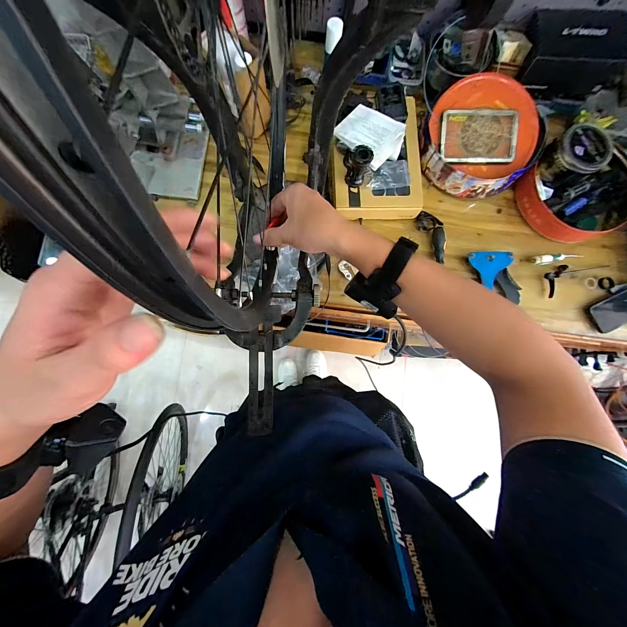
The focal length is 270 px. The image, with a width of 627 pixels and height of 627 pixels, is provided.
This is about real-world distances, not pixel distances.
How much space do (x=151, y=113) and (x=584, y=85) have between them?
1070 mm

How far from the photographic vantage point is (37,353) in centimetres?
12.1

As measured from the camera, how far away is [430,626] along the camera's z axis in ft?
0.491

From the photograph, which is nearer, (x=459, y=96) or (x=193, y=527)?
(x=193, y=527)

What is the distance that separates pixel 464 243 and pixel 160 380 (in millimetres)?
1504

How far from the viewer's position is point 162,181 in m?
0.734

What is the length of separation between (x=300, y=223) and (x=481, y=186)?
627 millimetres

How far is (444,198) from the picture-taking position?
752mm

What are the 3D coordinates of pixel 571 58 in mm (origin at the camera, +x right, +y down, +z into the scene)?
(639, -632, 656)

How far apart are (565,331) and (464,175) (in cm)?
51.3

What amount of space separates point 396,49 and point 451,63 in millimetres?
156

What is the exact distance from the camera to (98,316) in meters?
0.139

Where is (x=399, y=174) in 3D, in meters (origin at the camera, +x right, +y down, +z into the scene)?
(0.216, -0.350, 0.667)

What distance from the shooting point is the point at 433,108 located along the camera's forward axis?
68.1 cm

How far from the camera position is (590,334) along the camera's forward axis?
72.2 centimetres

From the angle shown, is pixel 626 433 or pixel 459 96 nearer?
pixel 459 96

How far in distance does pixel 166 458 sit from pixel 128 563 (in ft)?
3.358

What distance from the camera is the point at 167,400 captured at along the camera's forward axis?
4.643 ft

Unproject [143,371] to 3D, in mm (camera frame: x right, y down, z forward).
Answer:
(-884, 299, 1375)

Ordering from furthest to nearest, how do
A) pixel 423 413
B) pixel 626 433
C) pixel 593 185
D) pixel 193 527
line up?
pixel 626 433 → pixel 423 413 → pixel 593 185 → pixel 193 527

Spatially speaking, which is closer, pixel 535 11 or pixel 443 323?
pixel 443 323

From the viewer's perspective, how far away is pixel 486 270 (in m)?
0.689

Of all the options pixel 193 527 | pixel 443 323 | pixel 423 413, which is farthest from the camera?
pixel 423 413
